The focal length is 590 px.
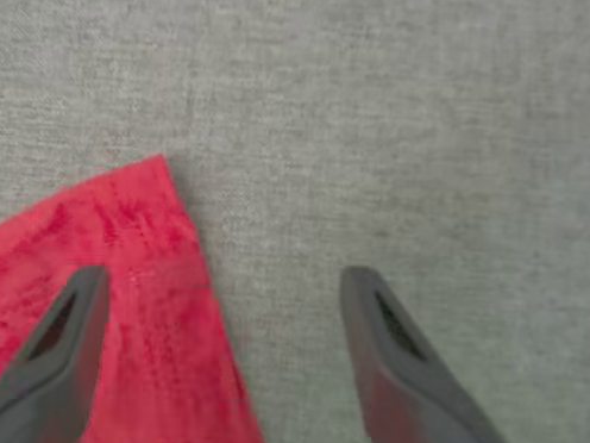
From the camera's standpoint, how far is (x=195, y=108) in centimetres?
13.4

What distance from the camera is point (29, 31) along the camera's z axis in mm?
136

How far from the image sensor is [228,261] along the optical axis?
0.425 ft

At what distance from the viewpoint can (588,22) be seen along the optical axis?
0.14 m

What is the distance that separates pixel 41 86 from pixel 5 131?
0.01 m

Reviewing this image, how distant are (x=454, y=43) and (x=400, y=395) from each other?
0.297 ft

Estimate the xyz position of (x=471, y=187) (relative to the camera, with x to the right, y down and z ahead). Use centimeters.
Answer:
(3.8, -0.7, 13.4)

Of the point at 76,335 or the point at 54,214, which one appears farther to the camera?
the point at 54,214

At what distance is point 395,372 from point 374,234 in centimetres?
5.2

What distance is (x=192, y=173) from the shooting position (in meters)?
0.13

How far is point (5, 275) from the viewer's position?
12.5cm

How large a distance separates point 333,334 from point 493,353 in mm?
34

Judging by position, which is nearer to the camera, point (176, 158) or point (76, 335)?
point (76, 335)

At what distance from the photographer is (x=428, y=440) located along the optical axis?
74mm

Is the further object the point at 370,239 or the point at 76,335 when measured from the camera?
the point at 370,239

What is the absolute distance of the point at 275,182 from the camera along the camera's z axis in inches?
5.21

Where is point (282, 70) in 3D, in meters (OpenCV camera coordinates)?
(-0.003, -0.035, 0.137)

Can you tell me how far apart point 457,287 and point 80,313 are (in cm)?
8.1

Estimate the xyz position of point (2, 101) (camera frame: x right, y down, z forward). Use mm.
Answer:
(-70, -29, 133)

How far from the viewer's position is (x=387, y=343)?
8.8 cm

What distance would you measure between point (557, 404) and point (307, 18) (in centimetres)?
10.2
